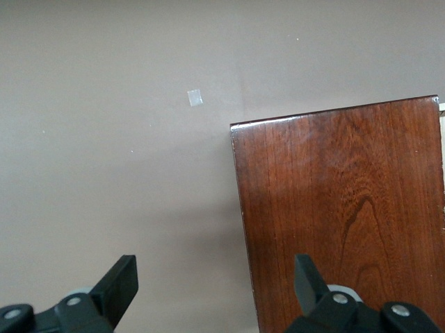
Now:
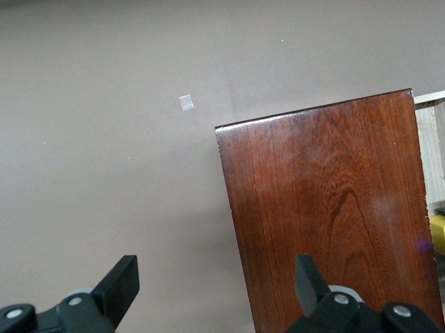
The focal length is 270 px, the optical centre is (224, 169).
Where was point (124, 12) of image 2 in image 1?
out of view
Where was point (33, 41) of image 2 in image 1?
[37, 24]
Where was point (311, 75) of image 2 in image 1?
[324, 77]
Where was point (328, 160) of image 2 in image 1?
[347, 165]
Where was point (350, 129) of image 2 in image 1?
[372, 134]
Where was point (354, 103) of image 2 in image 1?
[378, 106]
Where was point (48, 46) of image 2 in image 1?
[52, 30]
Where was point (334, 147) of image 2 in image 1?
[353, 152]
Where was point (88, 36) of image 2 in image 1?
[96, 22]
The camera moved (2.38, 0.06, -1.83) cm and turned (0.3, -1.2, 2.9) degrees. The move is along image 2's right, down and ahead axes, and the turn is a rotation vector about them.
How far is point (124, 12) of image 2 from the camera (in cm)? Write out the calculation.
In image 1: out of view, so can't triangulate
Depth by eye ~ 53.7 cm
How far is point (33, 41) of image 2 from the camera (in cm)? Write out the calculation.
In image 1: (37, 24)
Lens distortion: small
Without the rotation = (37, 24) rotated by (-0.3, 1.2, -2.9) degrees = (39, 37)
Disparity in x = 39 - 33 = 6 px, too small to triangulate
Depth by eye ~ 54.6 cm
